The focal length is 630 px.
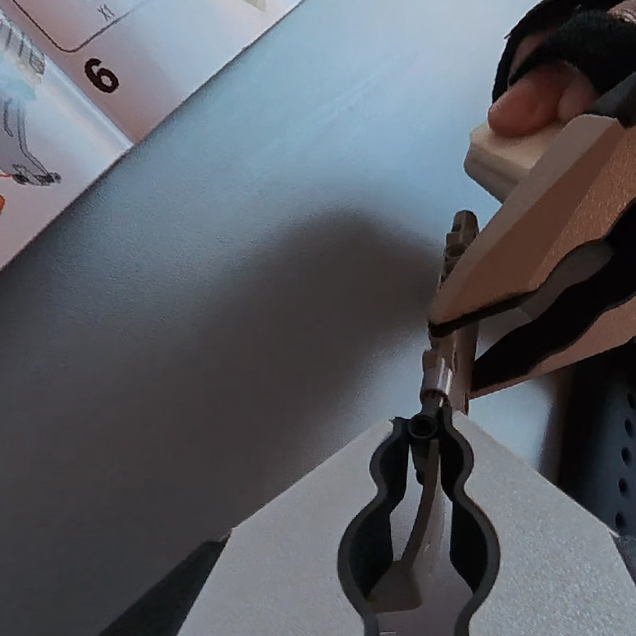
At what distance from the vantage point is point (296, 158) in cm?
23.2

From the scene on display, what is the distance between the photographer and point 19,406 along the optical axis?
13.8 centimetres

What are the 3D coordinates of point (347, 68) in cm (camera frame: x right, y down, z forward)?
(1.5, -9.0, 27.6)

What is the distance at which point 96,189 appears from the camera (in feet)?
0.566

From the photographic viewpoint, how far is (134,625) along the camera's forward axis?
0.079 m

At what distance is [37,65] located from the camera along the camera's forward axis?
6.22 inches

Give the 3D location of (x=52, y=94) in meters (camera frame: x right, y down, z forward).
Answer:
(-0.052, -0.042, 0.157)

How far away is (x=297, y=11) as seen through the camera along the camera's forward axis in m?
0.266

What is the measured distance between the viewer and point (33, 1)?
6.99 inches

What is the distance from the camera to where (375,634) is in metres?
0.072

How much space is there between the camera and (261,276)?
0.198 meters
